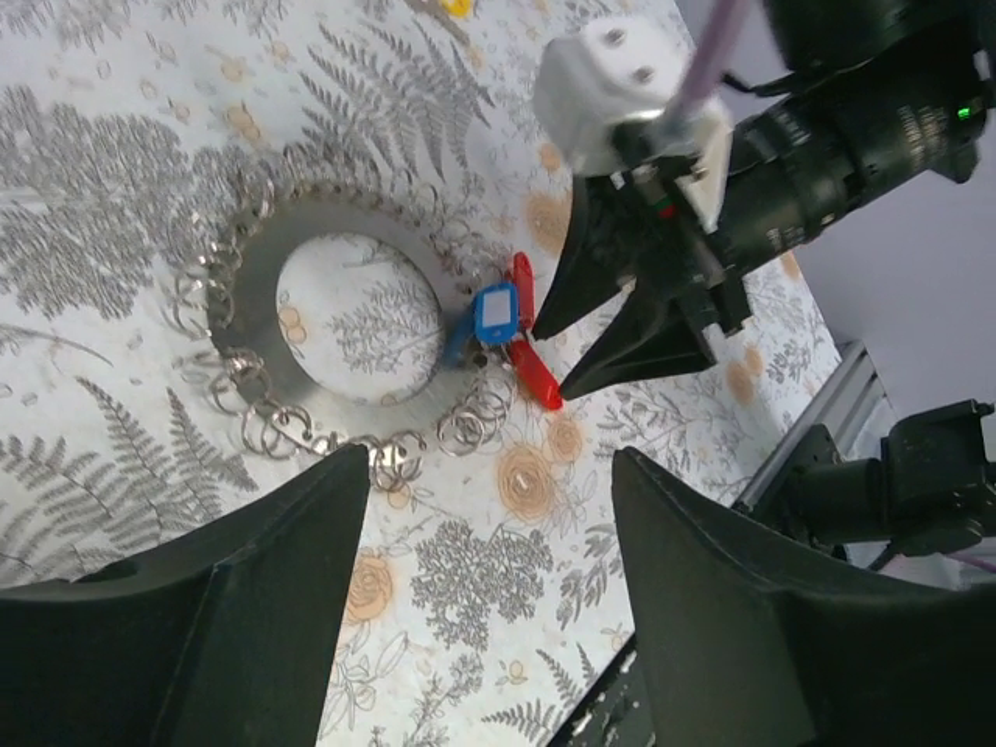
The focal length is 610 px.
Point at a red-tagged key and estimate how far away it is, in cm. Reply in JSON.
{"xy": [523, 271], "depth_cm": 35.9}
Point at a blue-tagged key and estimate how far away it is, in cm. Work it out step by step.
Position in the image: (495, 304)
Edge pixels: (473, 314), (517, 314)
Apparent size = 517 - 473 = 44 px
Real size ≈ 2.3 cm
Distance from the camera = focal length * real size / apparent size = 610 * 2.3 / 44 = 31.9 cm
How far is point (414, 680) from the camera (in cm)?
25.3
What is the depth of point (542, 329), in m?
0.337
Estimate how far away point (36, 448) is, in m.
0.193
